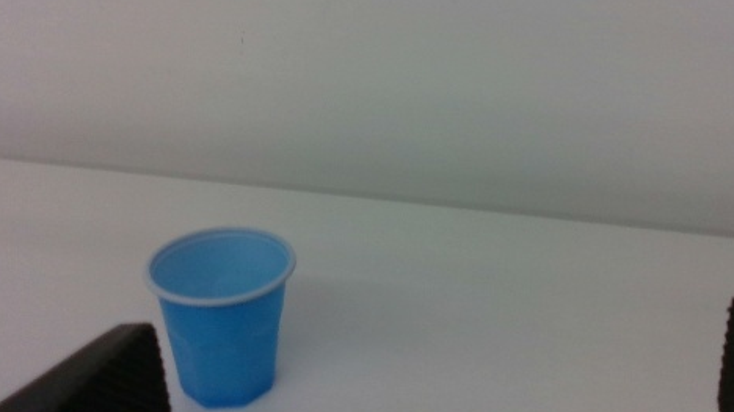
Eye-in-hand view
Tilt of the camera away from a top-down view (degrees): 63
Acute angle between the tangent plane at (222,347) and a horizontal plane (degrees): 81
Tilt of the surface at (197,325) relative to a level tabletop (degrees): 82
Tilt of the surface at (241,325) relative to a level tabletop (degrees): 83
